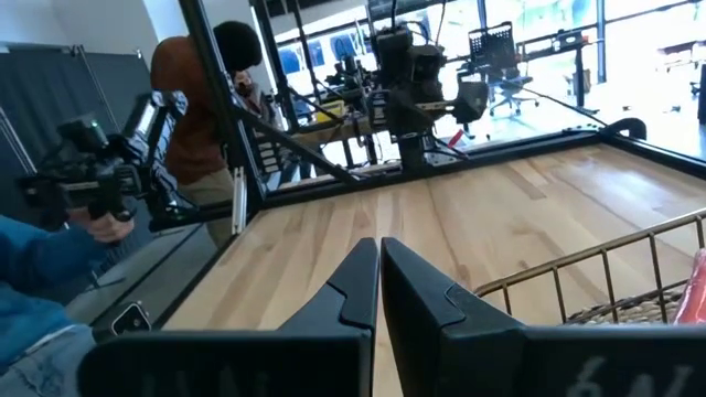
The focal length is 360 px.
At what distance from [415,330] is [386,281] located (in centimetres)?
2.1

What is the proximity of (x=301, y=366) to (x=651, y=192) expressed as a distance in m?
0.571

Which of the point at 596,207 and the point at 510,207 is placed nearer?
the point at 596,207

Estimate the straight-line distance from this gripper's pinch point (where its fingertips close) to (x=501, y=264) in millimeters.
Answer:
329

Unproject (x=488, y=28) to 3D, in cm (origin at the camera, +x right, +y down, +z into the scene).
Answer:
(114.8, -143.8, 303.0)

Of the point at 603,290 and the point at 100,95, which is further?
the point at 100,95

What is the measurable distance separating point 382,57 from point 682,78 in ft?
11.785

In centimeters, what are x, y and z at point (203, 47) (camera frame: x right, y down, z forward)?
(-28.4, -28.6, 68.3)

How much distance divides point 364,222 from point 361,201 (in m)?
0.096

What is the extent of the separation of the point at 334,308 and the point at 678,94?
3.896m

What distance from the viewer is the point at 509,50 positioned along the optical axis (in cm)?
307.2

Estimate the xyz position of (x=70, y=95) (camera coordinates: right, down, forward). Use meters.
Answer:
(-2.049, -0.745, 2.588)

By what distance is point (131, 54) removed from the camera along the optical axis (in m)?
3.065

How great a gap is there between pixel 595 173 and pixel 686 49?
3.551m

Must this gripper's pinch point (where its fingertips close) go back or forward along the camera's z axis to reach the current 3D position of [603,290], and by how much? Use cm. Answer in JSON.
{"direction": "forward", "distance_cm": 21.4}

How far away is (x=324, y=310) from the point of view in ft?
0.211

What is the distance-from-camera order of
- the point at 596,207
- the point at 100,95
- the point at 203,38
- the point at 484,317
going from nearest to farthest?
the point at 484,317 < the point at 596,207 < the point at 203,38 < the point at 100,95

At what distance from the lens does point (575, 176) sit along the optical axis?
54.9 centimetres

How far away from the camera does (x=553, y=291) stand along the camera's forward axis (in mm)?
337

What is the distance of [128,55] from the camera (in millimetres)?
3041

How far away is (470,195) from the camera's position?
578mm

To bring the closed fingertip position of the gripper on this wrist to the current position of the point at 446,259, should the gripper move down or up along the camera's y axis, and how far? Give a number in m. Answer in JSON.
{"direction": "down", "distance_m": 0.055}

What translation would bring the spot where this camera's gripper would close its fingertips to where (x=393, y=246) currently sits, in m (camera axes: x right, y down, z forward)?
(0.001, -0.005, -0.010)

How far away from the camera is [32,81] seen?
238.8cm

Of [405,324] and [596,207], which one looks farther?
[596,207]

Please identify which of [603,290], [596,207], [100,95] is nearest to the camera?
[603,290]

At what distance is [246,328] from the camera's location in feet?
1.305
